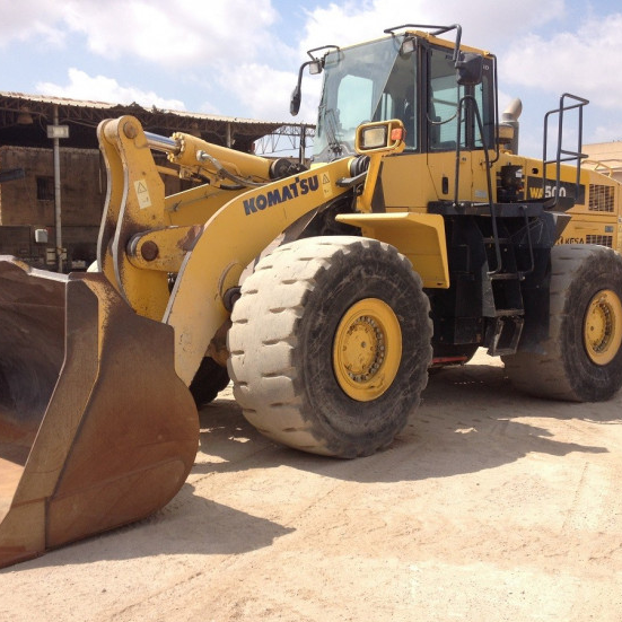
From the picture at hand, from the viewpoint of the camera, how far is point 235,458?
5.23m

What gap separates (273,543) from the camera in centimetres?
381

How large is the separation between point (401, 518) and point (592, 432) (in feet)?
9.04

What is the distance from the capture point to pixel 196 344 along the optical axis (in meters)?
5.14

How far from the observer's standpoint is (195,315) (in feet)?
16.8

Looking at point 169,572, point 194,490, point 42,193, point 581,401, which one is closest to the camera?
point 169,572

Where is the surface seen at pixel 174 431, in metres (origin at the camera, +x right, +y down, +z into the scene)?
(-0.66, 0.58, 3.88)

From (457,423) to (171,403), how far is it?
10.5 ft

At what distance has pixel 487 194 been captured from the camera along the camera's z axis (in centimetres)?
739

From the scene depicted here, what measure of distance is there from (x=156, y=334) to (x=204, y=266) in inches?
56.9

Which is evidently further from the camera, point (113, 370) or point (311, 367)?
point (311, 367)

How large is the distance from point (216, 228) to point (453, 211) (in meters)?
2.40

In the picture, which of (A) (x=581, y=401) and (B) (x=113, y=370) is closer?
(B) (x=113, y=370)

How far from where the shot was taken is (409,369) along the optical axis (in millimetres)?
5629

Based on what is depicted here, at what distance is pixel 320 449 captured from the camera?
505cm

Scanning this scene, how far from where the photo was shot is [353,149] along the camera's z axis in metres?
6.70

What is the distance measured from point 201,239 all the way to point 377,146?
5.67 ft

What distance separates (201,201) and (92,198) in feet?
56.1

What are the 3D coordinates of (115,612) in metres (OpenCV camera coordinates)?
(-0.74, 1.14, 3.02)

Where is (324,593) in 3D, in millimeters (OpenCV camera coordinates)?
(54, 1140, 3268)

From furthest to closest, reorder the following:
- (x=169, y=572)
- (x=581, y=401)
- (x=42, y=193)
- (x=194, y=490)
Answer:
1. (x=42, y=193)
2. (x=581, y=401)
3. (x=194, y=490)
4. (x=169, y=572)

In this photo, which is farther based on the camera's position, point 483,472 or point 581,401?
point 581,401

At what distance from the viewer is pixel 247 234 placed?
5476 mm
